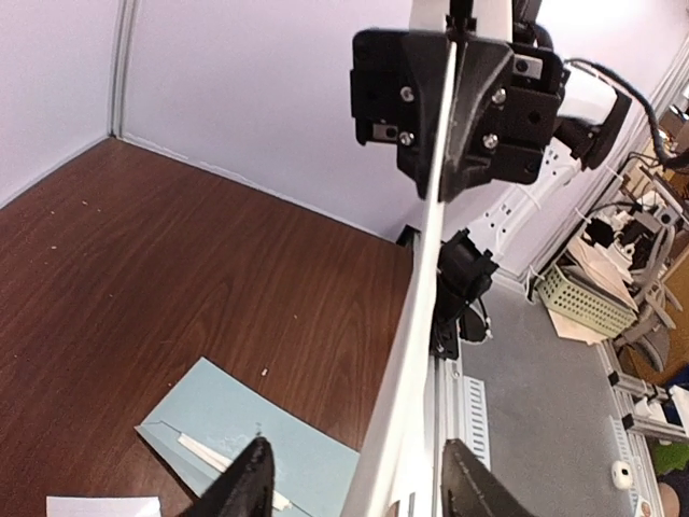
Query: Is the pale teal envelope at (209, 406) leftward or rightward of the gripper?
Result: left
